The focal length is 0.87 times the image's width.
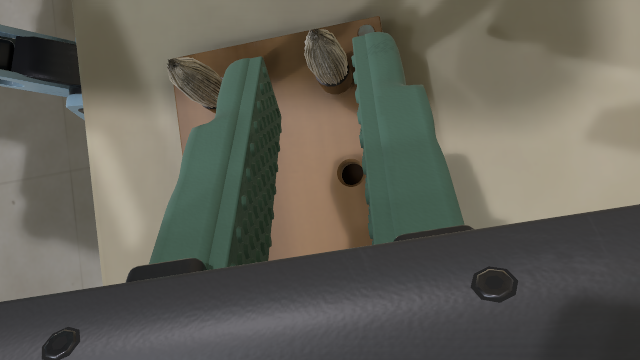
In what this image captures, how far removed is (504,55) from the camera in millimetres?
215

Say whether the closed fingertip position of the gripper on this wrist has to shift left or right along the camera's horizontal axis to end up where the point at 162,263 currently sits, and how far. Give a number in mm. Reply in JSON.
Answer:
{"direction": "left", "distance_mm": 23}

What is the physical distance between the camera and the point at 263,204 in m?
0.12

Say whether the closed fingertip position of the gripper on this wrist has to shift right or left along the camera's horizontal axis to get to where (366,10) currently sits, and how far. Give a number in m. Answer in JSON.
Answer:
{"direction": "right", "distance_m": 0.020}

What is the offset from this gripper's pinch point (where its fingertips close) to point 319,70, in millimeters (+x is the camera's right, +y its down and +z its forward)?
(1, -9, 32)

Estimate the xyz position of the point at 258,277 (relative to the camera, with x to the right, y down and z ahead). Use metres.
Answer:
(-0.007, 0.012, 0.068)

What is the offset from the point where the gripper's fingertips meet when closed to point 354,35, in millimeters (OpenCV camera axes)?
(14, -27, 60)

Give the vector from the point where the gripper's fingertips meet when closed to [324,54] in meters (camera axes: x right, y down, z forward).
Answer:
(0.003, -0.011, 0.019)

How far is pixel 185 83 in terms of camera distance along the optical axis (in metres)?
0.18

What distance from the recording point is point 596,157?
0.680 ft

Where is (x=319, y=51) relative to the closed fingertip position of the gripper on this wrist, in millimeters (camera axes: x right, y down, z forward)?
(1, -11, 16)

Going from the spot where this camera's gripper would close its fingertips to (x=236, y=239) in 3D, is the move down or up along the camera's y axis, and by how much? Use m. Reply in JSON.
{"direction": "down", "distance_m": 0.037}

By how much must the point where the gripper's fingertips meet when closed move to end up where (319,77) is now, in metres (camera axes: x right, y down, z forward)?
(0.001, -0.008, 0.039)

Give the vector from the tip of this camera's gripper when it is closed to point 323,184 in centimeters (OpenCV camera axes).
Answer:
(0.3, 2.9, 5.7)

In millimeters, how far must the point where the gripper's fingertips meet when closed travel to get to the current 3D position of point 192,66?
47

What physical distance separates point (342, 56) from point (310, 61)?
1.1cm

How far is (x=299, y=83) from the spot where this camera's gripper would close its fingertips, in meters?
0.06

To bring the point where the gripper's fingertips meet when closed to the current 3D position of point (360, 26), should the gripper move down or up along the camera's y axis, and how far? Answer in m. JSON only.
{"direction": "up", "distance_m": 0.031}

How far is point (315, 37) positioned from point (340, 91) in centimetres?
4.5
